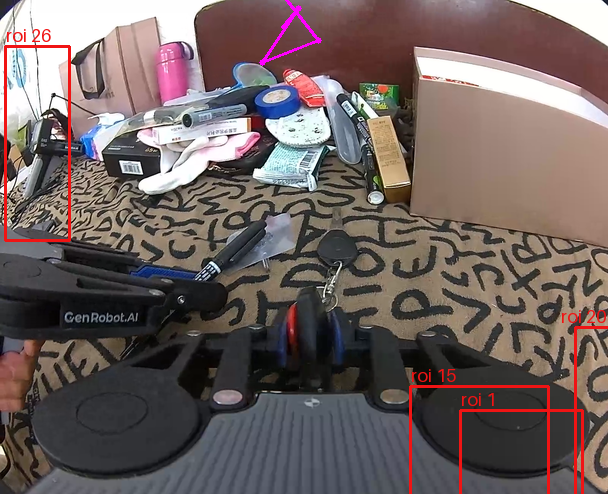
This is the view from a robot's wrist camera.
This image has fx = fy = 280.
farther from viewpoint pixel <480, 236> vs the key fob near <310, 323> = pixel <480, 236>
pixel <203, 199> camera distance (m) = 0.272
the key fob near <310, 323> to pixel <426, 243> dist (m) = 0.128
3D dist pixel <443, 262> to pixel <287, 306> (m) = 0.110
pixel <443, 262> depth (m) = 0.182
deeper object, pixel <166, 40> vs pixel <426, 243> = pixel <166, 40>
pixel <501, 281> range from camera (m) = 0.172
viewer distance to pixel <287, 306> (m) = 0.173
